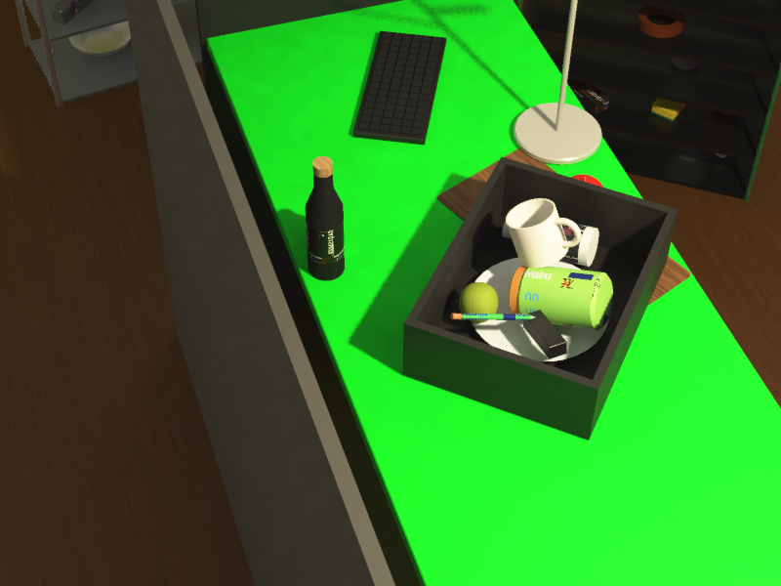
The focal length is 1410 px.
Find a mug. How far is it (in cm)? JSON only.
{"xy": [540, 232], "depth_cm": 214.6}
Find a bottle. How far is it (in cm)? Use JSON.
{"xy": [324, 225], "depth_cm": 220.4}
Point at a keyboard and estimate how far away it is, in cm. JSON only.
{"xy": [400, 88], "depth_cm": 260.4}
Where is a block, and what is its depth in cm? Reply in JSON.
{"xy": [545, 335], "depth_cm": 211.7}
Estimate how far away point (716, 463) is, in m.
2.061
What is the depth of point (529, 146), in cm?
250.1
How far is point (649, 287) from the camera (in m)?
2.208
